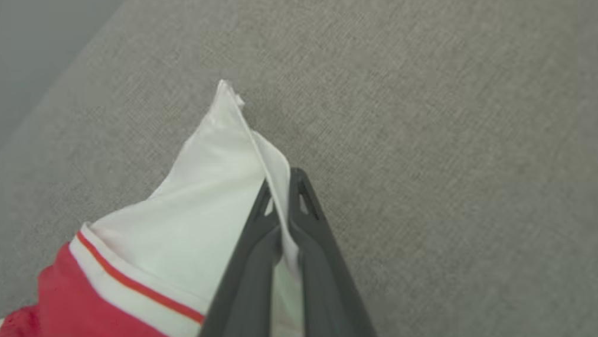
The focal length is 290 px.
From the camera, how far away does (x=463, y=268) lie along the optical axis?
135 millimetres

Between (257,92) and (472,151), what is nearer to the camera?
(472,151)

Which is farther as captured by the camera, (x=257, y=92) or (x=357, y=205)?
(x=257, y=92)

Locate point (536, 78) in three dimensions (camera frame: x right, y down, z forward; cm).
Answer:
(11.8, -4.5, 14.8)

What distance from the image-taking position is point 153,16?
8.06 inches

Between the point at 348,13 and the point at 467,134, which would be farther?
the point at 348,13

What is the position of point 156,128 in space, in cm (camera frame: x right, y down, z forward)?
(-9.0, -2.6, 17.4)

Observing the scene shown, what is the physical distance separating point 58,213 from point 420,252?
0.215 m

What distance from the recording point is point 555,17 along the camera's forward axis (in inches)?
6.05

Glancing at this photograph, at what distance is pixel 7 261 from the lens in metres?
0.171

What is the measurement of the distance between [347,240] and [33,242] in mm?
199

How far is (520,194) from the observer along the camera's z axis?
5.44 inches

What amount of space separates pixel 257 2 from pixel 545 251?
0.680 ft

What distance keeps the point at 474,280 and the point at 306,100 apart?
0.118 metres

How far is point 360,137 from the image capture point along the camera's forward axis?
0.499 feet

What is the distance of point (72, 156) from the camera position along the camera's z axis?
0.182m

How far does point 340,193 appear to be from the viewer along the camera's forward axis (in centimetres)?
14.7

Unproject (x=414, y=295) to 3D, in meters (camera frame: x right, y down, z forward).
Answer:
(0.052, 0.057, 0.134)

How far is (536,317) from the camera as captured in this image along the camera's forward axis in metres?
0.129

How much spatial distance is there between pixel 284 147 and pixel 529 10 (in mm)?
151
